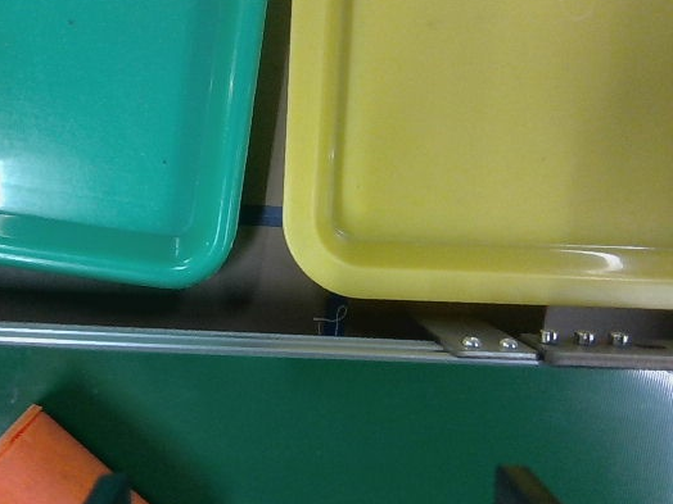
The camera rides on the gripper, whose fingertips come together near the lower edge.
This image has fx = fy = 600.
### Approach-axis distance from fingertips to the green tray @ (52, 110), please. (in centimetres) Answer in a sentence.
The green tray @ (52, 110) lies ahead of the gripper tips, along the gripper axis, by 12.9 cm.

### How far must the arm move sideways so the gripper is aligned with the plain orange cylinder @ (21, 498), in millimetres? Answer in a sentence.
The off-center distance of the plain orange cylinder @ (21, 498) from the gripper centerline is 95 mm to the left.

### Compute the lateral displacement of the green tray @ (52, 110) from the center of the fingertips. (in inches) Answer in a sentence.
To line the gripper up with the green tray @ (52, 110), it needs to move 4.3 in to the left.

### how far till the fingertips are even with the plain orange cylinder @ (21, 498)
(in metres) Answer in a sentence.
To be level with the plain orange cylinder @ (21, 498), the gripper must still advance 0.041 m.

